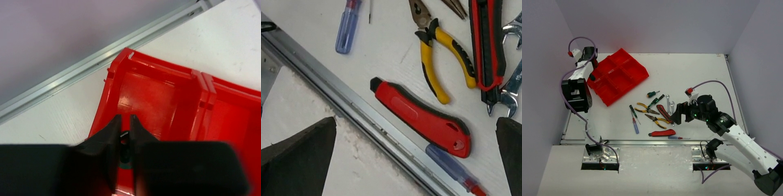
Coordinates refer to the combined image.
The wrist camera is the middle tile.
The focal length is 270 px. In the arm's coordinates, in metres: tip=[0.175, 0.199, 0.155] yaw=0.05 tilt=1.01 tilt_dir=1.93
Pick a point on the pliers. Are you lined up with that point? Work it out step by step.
Pliers: pixel (427, 33)
Going straight down, the gripper lands at: (483, 115)
Gap right in the image ≈ -0.061 m
Gap up in the image ≈ 0.099 m
Image right, in the arm's axes = (cos(yaw), sin(yaw)) = (cos(0.05), sin(0.05)) = (0.999, 0.050)
Image up, in the arm's axes = (-sin(yaw), cos(yaw)) = (-0.050, 0.999)
Move = gap right × image right + gap up × image up = -0.061 × (0.999, 0.050) + 0.099 × (-0.050, 0.999) = (-0.066, 0.096) m
Goal = tip + move = (0.175, 0.199) + (-0.066, 0.096) = (0.109, 0.295) m
Length of the move = √((-0.066)² + 0.096²) = 0.116 m
Lined up (within 0.02 m)? 0.116 ≥ 0.02, so no
